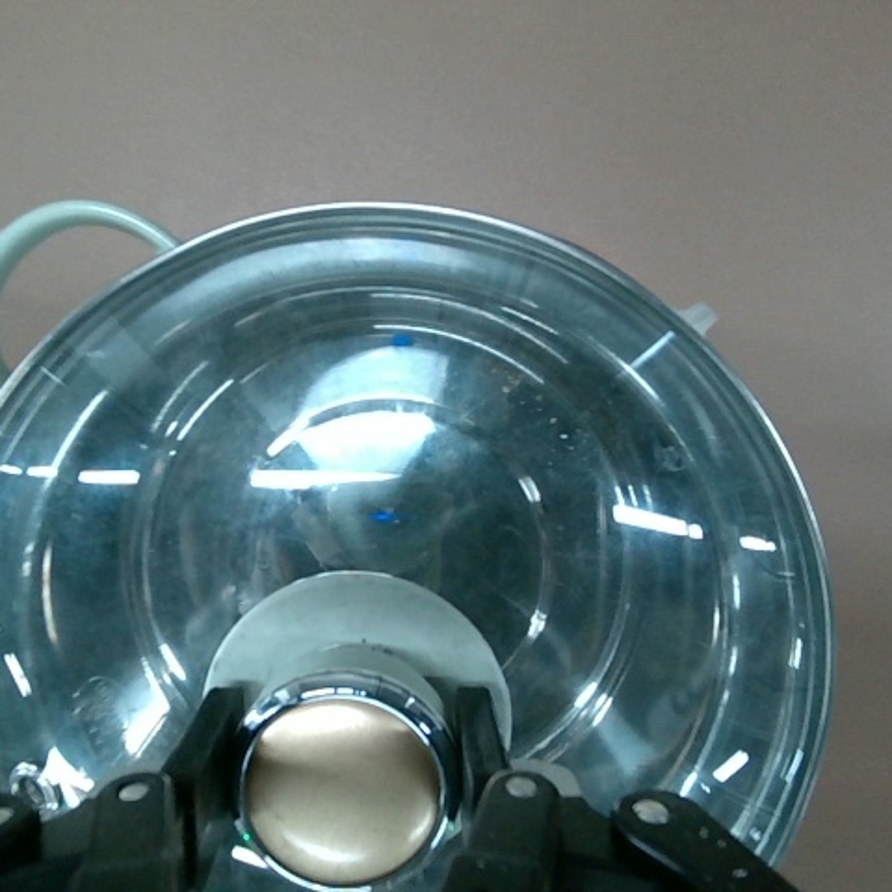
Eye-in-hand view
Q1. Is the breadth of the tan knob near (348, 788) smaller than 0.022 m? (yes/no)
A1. No

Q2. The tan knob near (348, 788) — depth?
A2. 13.7 cm

